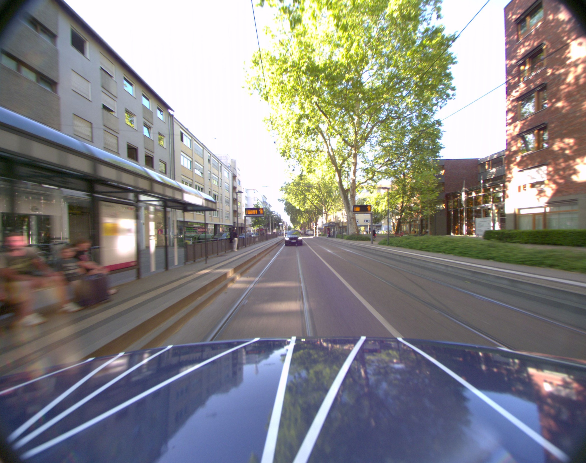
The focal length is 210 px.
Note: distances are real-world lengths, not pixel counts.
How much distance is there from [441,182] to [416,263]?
36.1 m

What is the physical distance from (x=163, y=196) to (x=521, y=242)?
901 inches

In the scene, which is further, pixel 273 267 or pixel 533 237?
pixel 533 237

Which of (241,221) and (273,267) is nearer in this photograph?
(273,267)

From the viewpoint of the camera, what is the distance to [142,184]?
14.3 feet

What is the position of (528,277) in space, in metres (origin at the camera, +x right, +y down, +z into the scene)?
(6.17, 1.16, 5.42)

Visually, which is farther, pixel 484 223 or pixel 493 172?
pixel 493 172

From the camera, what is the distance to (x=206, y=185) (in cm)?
3143

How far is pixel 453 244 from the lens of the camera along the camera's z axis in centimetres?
1037

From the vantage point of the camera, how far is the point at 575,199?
13898 mm

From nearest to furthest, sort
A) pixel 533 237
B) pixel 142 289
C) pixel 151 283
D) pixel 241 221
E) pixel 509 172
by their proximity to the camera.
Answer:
1. pixel 142 289
2. pixel 151 283
3. pixel 533 237
4. pixel 509 172
5. pixel 241 221

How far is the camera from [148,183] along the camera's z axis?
4651 millimetres

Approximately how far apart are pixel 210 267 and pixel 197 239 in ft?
50.9

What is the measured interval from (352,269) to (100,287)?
26.0ft

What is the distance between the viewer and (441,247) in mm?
10450

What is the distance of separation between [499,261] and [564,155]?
14906 millimetres

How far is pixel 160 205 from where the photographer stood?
5.80m

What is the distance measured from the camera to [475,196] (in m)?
30.7

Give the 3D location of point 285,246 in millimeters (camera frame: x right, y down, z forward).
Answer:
(-1023, 1416, 23245)

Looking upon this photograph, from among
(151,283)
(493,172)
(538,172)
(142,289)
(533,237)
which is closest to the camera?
(142,289)

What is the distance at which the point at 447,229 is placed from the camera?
36223 millimetres

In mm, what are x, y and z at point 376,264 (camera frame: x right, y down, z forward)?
(4012, 1484, 9966)

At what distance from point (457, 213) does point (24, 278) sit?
4675 cm
